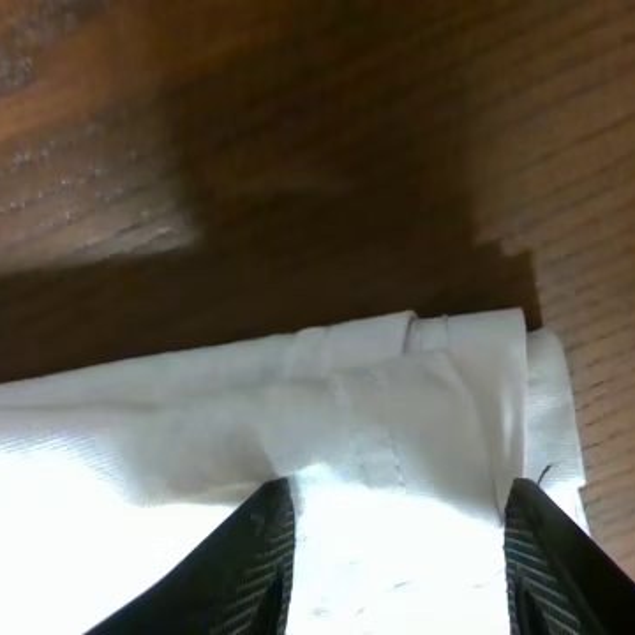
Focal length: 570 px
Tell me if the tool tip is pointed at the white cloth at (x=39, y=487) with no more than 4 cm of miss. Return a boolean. false
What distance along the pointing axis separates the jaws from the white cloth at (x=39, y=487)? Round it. approx. 0.01 m
